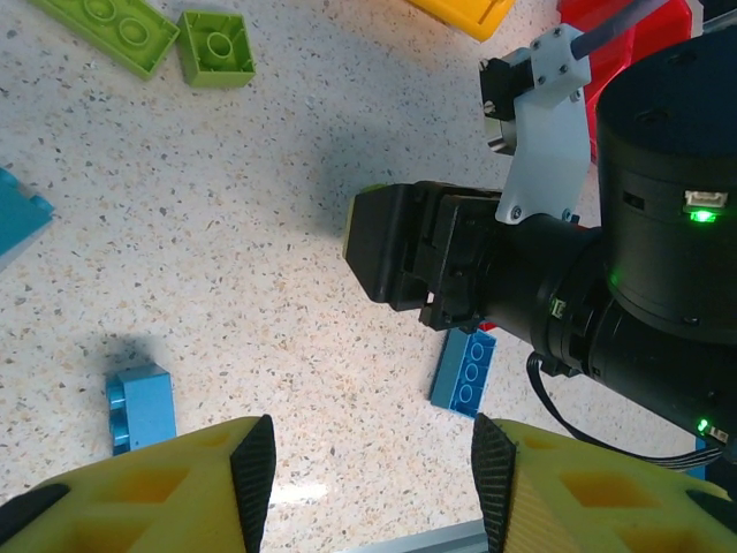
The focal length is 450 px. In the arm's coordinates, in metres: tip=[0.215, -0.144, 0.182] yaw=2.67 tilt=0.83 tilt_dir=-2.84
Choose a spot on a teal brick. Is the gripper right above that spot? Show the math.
Teal brick: at (17, 220)
Going straight down, the gripper lands at: (172, 359)
Offset right in the image ≈ -0.066 m
Offset up in the image ≈ 0.061 m
Image right, in the arm's axes = (cos(yaw), sin(yaw)) = (cos(2.67), sin(2.67)) = (-0.891, 0.454)
Image up, in the arm's axes = (-sin(yaw), cos(yaw)) = (-0.454, -0.891)
Move = offset right × image right + offset up × image up = -0.066 × (-0.891, 0.454) + 0.061 × (-0.454, -0.891) = (0.031, -0.084) m
Target = tip + move = (0.215, -0.144) + (0.031, -0.084) = (0.246, -0.228) m
Distance to move = √(0.031² + (-0.084)²) = 0.090 m
Lined up (within 0.02 m)? 0.090 ≥ 0.02, so no
